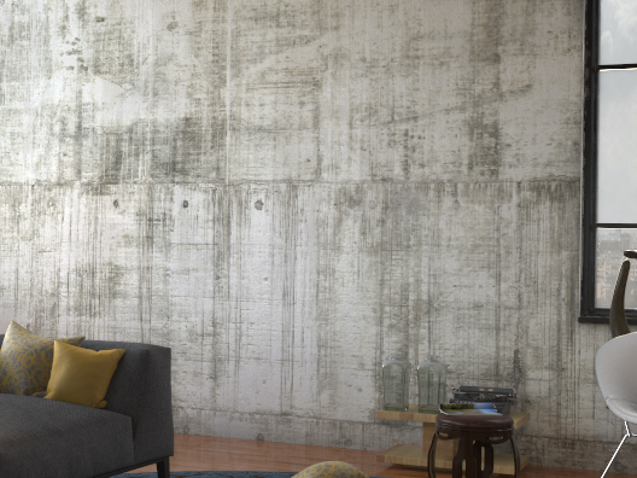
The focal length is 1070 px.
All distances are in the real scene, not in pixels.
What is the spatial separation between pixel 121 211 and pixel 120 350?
301cm

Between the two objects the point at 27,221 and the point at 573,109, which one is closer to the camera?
the point at 573,109

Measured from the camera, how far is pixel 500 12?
7.19 meters

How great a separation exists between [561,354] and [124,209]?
342 centimetres

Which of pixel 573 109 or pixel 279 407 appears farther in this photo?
pixel 279 407

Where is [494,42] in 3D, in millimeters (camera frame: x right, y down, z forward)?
(1177, -1316, 7196)

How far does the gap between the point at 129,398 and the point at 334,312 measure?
2.53 meters

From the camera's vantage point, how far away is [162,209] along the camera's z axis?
8.04 meters

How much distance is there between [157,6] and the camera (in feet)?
26.6

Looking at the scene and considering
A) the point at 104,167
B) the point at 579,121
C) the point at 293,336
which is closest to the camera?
the point at 579,121

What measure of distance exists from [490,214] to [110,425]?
3.20 m

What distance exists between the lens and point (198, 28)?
7984 mm

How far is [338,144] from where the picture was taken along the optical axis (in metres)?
7.56

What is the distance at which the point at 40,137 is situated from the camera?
8444 millimetres

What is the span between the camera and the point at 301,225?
7.64m

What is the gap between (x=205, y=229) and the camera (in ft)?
25.9

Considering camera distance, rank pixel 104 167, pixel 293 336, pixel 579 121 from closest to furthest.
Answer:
1. pixel 579 121
2. pixel 293 336
3. pixel 104 167

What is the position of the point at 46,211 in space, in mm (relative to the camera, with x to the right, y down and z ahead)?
(-2150, -215, 8398)

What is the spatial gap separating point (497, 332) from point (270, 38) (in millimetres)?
2668

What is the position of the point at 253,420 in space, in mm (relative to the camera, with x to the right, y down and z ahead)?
(-466, 1308, 7712)

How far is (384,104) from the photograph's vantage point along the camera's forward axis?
745 cm

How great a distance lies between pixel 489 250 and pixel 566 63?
4.34 ft
